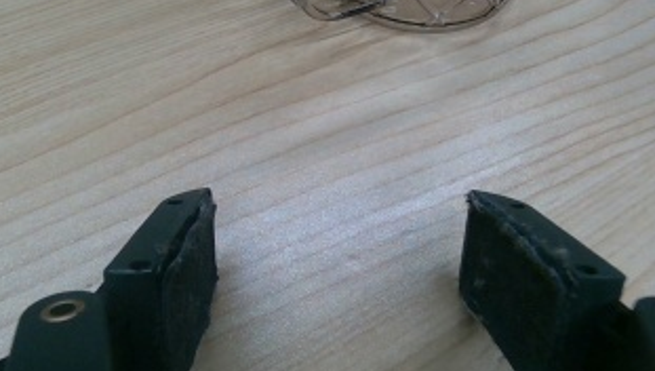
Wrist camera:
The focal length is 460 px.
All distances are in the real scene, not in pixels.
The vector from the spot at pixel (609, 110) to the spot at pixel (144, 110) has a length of 13.7cm.
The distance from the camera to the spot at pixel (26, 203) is 11.2cm.
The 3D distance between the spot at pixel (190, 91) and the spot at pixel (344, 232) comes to 6.4cm.
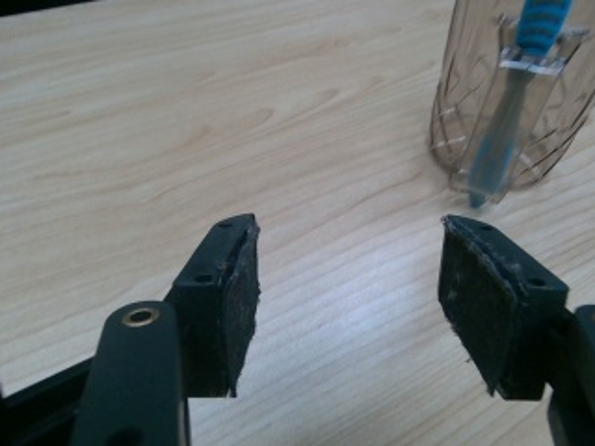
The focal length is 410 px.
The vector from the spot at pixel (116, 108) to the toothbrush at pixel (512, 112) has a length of 23.2cm.
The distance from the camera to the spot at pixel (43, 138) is 24.6cm.
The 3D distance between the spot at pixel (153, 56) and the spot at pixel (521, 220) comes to 27.8cm.
